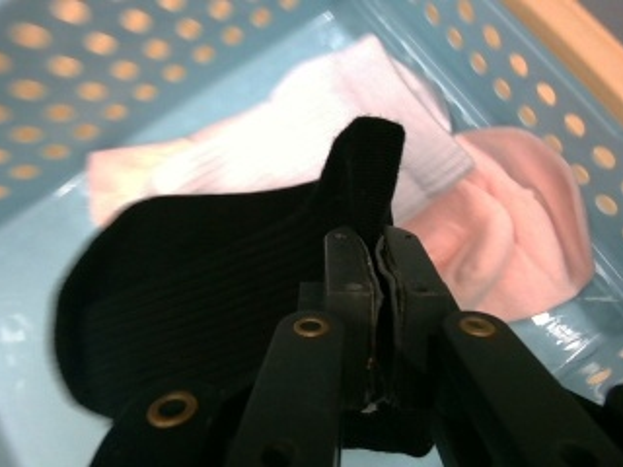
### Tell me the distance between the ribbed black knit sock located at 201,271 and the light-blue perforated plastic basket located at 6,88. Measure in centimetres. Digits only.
9.0

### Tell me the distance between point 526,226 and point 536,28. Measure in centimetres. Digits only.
7.0

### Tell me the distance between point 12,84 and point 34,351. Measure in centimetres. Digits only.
11.0

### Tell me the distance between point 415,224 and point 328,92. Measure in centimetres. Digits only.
6.2

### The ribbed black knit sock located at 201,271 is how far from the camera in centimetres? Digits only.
15.0

